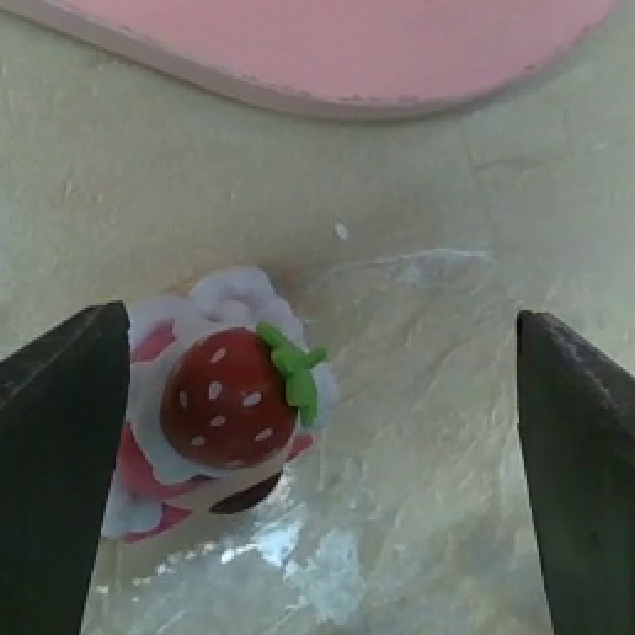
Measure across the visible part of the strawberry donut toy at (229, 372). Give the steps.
True span ≈ 4.6 cm
Endpoints: (214, 511), (242, 269)
Span in the image = √((242 − 214)² + (511 − 269)²) = 244 px
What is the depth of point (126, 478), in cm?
16.4
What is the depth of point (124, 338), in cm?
15.0
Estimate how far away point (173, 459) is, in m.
0.148
